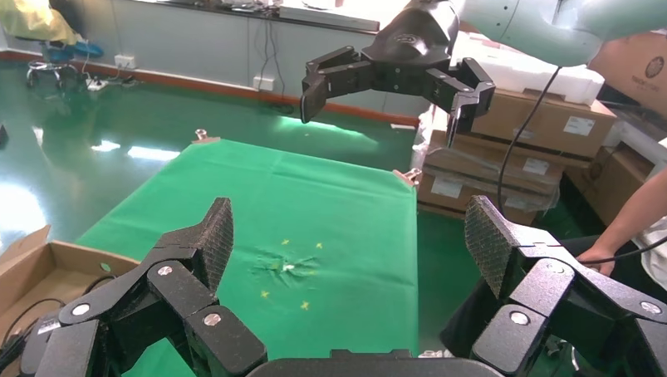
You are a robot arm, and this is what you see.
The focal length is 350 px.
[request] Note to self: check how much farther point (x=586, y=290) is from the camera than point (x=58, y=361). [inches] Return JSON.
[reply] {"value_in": 1.2}
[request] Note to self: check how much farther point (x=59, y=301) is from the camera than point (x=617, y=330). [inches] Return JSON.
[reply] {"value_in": 15.6}
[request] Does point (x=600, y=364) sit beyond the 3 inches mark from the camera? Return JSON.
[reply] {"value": true}
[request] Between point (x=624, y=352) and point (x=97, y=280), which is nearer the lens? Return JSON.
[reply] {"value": "point (x=624, y=352)"}
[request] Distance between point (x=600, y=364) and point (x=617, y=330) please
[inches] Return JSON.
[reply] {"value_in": 0.5}
